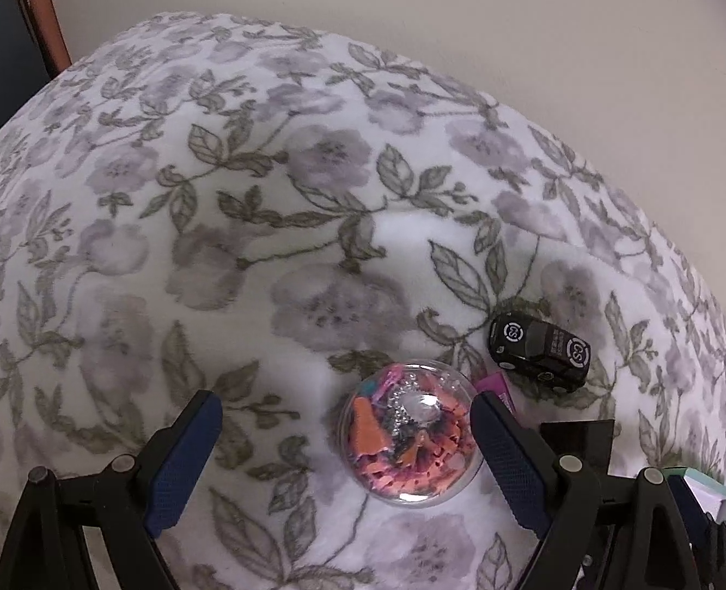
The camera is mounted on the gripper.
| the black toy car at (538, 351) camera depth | 167 mm |
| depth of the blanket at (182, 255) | 184 mm |
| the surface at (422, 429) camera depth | 142 mm |
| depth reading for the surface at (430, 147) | 244 mm |
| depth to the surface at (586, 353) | 166 mm |
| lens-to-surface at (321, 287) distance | 188 mm |
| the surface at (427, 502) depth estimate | 136 mm |
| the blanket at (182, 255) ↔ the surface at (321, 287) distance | 90 mm |
